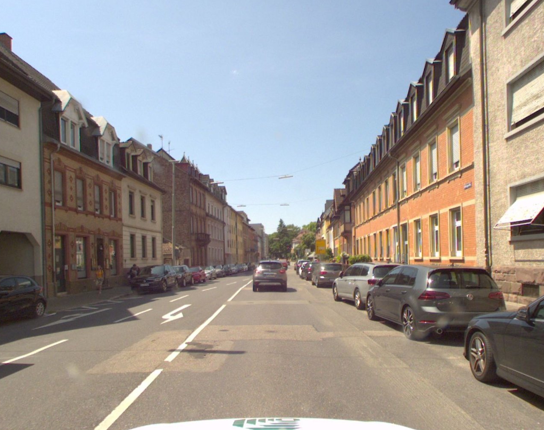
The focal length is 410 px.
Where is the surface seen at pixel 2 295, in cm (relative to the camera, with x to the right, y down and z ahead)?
(-753, 221, 1110)

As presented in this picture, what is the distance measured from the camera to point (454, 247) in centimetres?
1670

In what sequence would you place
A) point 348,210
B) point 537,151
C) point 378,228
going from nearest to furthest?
point 537,151 < point 378,228 < point 348,210

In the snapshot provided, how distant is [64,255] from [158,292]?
532 cm

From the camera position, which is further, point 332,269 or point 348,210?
point 348,210

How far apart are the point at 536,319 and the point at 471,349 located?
1.45 meters

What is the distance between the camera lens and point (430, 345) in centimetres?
699

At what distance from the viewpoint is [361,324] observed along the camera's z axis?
931cm

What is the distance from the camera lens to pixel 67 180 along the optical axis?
73.8 ft

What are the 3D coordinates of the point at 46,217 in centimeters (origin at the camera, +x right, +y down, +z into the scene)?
(-1120, 16, 2020)

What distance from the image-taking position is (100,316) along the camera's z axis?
40.6 feet

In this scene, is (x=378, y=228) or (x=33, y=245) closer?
(x=33, y=245)

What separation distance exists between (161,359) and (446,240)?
47.0 feet

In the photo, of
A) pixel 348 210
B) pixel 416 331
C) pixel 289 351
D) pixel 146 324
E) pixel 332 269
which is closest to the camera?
pixel 289 351

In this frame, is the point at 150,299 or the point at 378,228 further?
the point at 378,228

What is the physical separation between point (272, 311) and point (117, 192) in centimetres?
2066

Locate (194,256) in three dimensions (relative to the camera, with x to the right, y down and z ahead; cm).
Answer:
(-964, 508, 4999)

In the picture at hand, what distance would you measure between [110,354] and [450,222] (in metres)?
14.3

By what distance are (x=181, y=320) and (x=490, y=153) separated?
428 inches

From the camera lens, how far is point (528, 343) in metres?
4.15

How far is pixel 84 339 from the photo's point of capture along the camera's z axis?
27.6 ft

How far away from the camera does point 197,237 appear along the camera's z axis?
5221cm

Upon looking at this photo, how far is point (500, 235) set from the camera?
12973 millimetres
